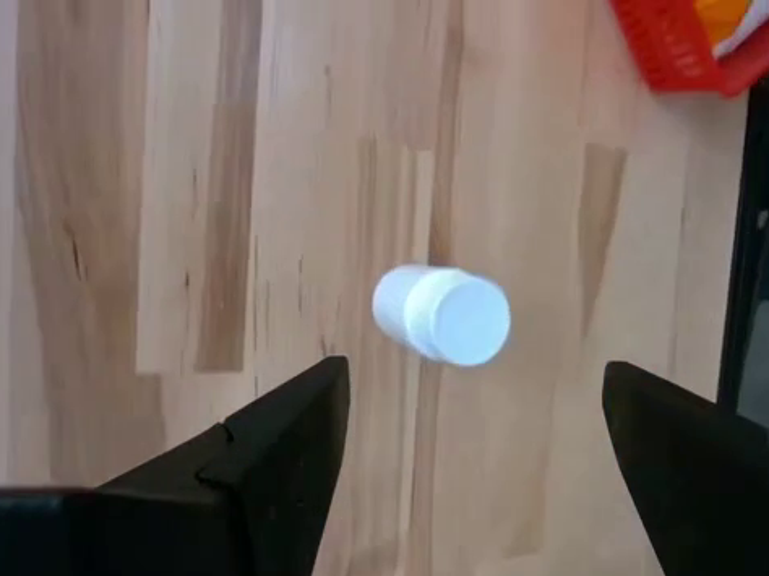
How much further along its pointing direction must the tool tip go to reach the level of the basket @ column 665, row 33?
Roughly 21.3 centimeters
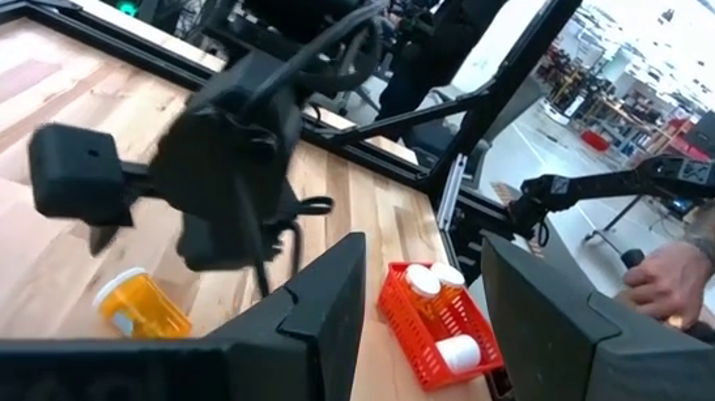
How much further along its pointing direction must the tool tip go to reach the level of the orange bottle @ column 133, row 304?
Roughly 18.4 centimeters
